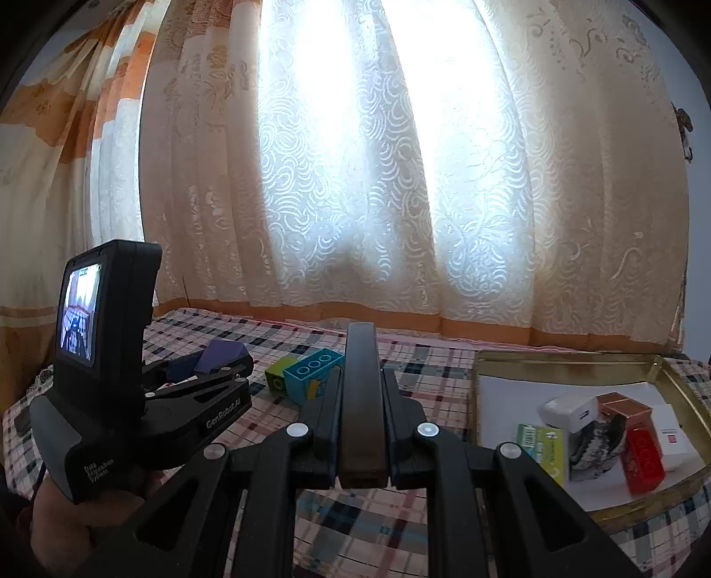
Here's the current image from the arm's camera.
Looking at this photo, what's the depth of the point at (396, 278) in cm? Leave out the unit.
39.6
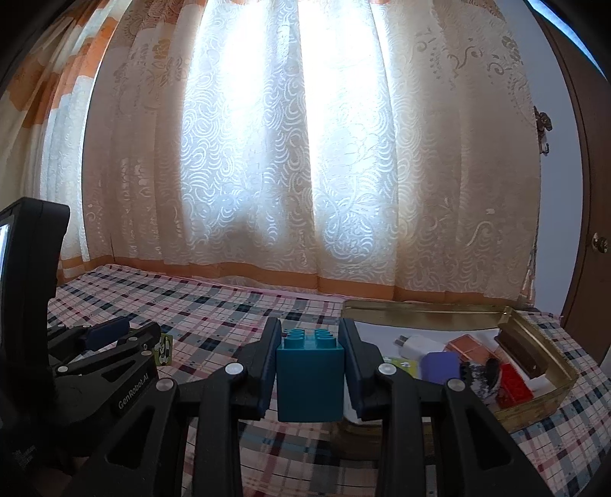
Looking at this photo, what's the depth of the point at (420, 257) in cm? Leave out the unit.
38.4
